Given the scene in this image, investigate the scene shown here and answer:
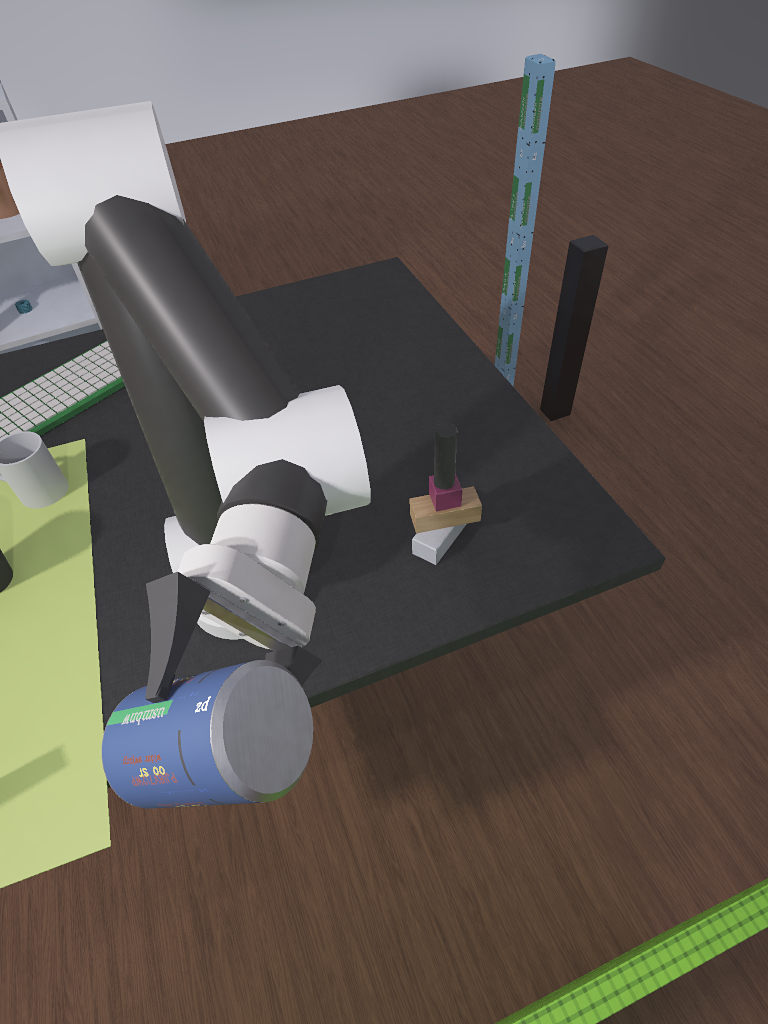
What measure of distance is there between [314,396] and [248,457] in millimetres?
72

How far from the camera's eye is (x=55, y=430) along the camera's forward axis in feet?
3.308

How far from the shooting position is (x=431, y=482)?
0.760m

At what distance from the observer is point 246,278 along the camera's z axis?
3.035 m

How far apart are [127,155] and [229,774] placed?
424 mm

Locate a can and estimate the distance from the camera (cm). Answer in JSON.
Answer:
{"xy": [211, 739], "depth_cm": 31.3}

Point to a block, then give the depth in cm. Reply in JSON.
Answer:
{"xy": [445, 517], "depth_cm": 77.6}

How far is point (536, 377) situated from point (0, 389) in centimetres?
185.4

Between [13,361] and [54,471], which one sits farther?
[13,361]

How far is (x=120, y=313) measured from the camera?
0.513m

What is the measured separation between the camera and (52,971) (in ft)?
4.093

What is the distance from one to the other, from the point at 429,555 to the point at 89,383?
0.680 m

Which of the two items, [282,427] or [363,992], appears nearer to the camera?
[282,427]

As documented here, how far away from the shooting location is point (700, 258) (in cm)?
294.2

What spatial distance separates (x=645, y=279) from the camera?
9.331ft

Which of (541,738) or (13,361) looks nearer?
(13,361)

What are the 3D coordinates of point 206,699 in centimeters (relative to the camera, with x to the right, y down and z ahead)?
(-9.3, 9.8, 32.8)

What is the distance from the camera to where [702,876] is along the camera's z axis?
4.259ft

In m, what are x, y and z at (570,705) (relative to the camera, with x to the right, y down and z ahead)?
(0.464, 0.481, 1.552)
